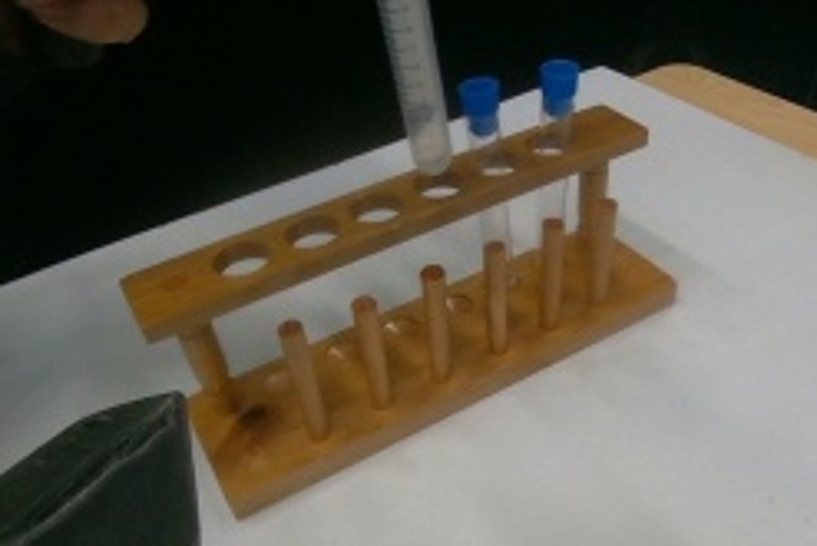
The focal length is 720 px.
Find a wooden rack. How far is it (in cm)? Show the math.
Pixel: (296, 418)
Edge pixels: (200, 389), (612, 199)
Span in the image = √((612 - 200)² + (389 - 199)²) = 454 px
Actual span ≈ 19.7 cm
Depth = focal length · actual span / span in the image = 720 · 19.7 / 454 = 31.2 cm
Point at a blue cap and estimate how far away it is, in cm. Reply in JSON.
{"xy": [481, 91], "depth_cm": 29.3}
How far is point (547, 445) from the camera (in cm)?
31.5
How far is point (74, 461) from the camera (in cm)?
7.0
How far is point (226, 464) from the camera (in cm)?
29.8
